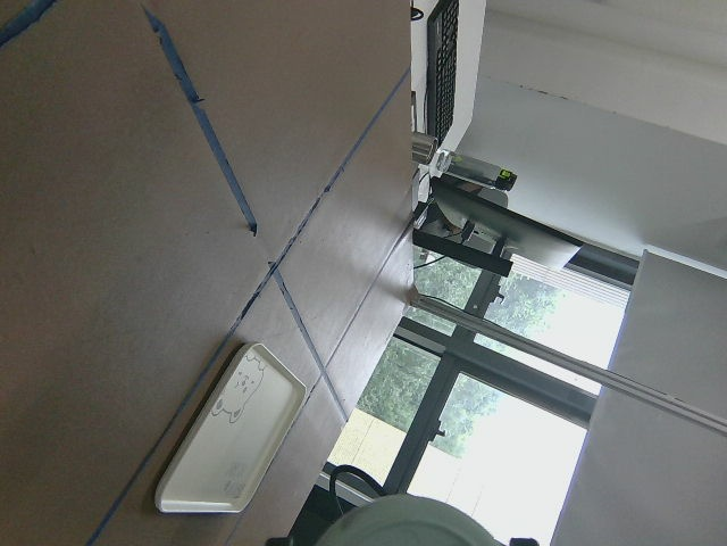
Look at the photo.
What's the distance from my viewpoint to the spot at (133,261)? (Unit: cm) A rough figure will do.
approx. 43 centimetres
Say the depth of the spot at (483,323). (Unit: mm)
approx. 1470 millimetres
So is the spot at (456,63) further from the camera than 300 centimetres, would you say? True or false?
false
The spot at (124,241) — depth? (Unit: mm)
approx. 409 millimetres
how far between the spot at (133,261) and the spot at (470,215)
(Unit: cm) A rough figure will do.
approx. 88 centimetres
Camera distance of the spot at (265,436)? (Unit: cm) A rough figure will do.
approx. 84 centimetres
